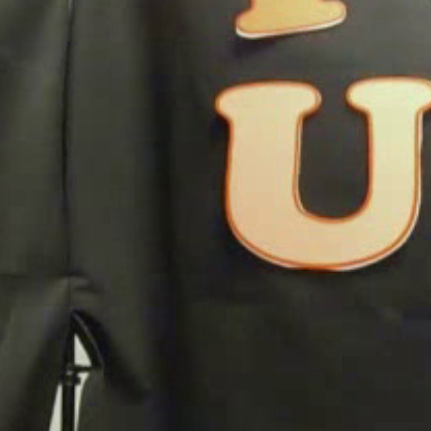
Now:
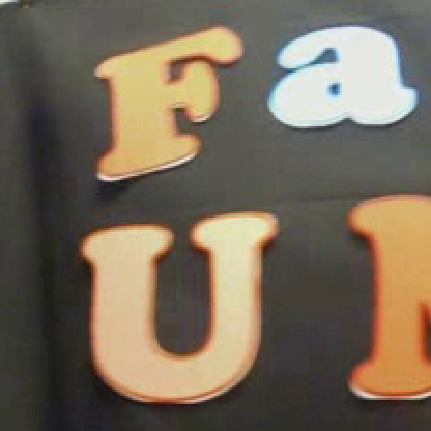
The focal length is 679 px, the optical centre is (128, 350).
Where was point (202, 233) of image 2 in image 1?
[358, 94]
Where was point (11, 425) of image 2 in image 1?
[118, 296]
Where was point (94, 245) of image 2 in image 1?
[231, 101]
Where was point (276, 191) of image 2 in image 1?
out of view
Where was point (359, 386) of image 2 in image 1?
out of view
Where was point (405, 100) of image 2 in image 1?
out of view
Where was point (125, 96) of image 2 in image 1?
out of view
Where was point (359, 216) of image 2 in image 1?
out of view
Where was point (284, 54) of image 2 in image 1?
out of view
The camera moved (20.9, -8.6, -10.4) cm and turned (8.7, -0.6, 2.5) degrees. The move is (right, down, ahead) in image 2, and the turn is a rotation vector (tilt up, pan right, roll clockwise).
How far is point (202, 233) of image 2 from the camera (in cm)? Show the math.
In image 1: (358, 94)
Lens distortion: too large to triangulate
Estimated depth: about 105.6 cm
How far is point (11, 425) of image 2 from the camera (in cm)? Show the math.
In image 1: (118, 296)
Lens distortion: too large to triangulate
Estimated depth: about 119.6 cm
